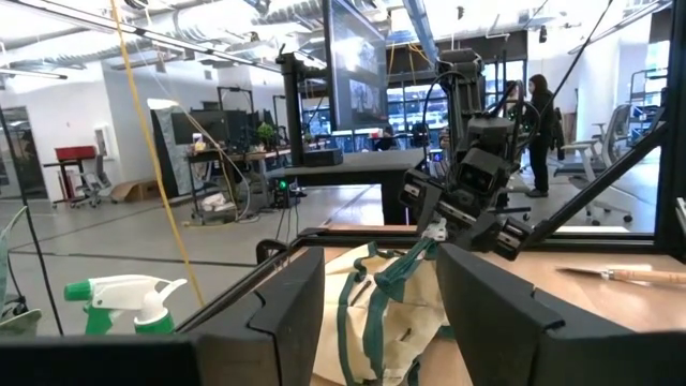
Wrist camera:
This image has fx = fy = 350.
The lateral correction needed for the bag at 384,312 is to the right.
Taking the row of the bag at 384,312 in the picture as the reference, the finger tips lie above it.
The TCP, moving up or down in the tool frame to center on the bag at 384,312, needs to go 15.2 centimetres down.
